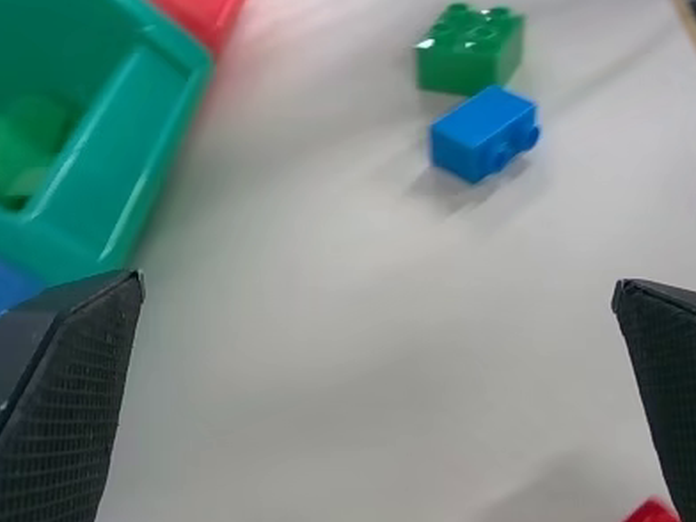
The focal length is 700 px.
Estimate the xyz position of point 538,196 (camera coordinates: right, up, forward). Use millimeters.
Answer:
(60, 21, 224)

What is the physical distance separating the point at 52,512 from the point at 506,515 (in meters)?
0.110

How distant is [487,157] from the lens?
0.748ft

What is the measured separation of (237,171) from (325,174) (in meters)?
0.034

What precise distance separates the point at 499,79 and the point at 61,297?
210mm

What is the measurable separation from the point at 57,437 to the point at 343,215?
16.8 centimetres

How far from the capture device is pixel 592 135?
24.2 centimetres

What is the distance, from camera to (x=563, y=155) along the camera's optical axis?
23.6 cm

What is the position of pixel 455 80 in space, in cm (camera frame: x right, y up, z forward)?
(4.1, 6.9, 26.7)

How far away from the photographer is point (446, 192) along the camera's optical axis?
0.233 meters

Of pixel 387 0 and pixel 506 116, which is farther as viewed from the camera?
pixel 387 0

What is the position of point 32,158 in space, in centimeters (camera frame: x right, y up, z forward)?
(-11.1, 3.6, 24.3)

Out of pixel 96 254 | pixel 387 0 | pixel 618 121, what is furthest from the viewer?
pixel 387 0

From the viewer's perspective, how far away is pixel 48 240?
169mm

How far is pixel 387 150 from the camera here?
10.02 inches

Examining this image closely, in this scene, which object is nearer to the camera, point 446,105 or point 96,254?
point 96,254

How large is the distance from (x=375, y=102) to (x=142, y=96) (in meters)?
0.096

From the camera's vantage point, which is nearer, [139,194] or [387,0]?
[139,194]

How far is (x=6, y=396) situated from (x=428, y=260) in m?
0.159

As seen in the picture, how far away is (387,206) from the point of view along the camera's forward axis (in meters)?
0.233

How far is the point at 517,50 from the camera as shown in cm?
27.1

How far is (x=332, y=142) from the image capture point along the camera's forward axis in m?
0.264

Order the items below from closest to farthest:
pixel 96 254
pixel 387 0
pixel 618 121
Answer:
1. pixel 96 254
2. pixel 618 121
3. pixel 387 0
